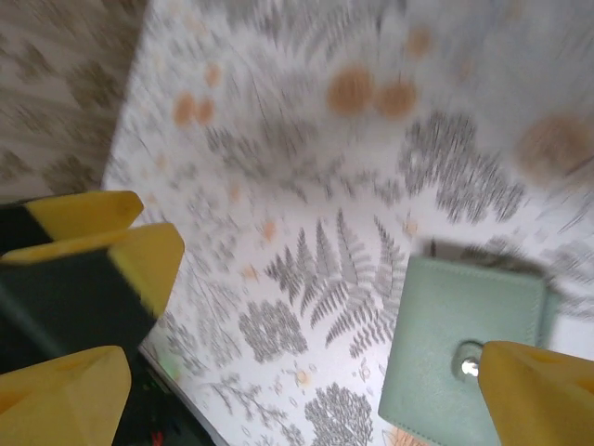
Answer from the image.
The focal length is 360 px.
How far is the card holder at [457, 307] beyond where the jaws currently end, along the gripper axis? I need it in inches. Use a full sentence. The gripper's remaining advance to be level with the card holder at [457, 307] is 4.0 in.
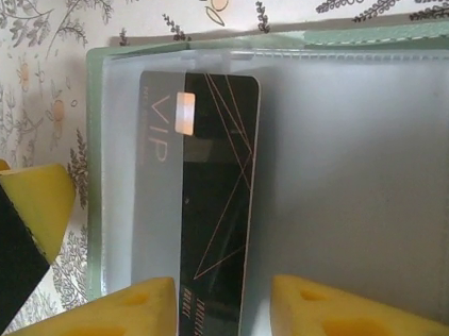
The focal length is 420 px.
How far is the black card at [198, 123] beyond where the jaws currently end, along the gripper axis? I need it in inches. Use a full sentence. The gripper's remaining advance to be level with the black card at [198, 123] is 1.2 in.
